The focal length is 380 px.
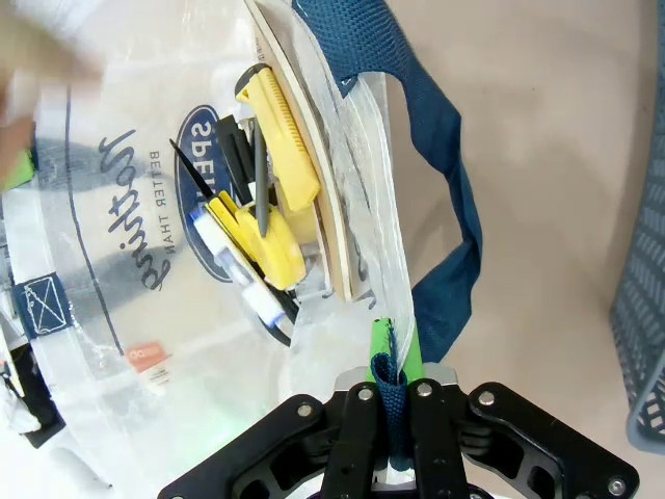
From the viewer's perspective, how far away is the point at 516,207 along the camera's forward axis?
0.259m

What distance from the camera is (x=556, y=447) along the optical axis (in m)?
0.074

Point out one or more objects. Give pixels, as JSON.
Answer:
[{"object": "navy strap handle", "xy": [437, 157]}]

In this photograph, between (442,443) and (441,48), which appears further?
(441,48)

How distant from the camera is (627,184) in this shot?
0.213 metres

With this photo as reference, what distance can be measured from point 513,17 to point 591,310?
0.236 meters

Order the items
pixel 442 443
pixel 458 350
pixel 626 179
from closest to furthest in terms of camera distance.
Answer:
pixel 442 443 < pixel 626 179 < pixel 458 350

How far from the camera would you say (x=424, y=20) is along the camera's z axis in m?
0.259

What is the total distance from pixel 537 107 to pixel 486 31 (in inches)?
2.83

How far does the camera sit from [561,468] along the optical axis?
0.221 ft

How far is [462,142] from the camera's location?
269 mm

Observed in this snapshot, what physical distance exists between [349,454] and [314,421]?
0.017 meters

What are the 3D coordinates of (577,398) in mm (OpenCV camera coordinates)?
(212, 117, 258)

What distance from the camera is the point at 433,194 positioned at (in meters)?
0.290

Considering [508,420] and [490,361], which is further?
[490,361]

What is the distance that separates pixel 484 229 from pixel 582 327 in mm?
114

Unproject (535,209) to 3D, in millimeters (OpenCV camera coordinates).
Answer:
(156, -39, 253)

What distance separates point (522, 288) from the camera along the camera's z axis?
0.268 metres
